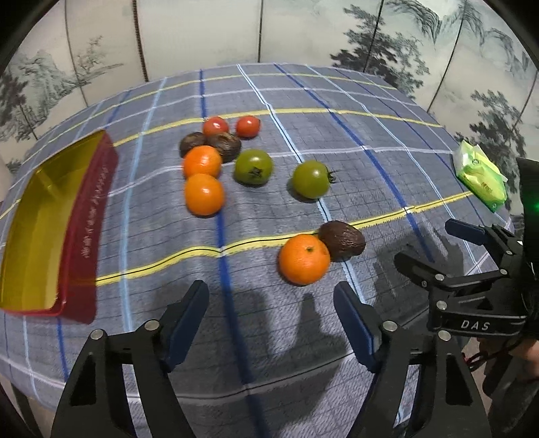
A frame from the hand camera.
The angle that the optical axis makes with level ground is 57°.
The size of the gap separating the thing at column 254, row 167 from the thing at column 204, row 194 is 24 millimeters.
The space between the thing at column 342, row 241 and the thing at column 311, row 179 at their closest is 35 millimeters.
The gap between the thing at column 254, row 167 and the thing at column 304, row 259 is 70 millimeters.
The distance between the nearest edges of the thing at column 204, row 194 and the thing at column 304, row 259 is 65 millimeters.
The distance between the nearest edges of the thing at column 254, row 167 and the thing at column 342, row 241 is 70 millimeters.
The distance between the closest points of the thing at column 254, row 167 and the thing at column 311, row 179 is 21 millimeters.
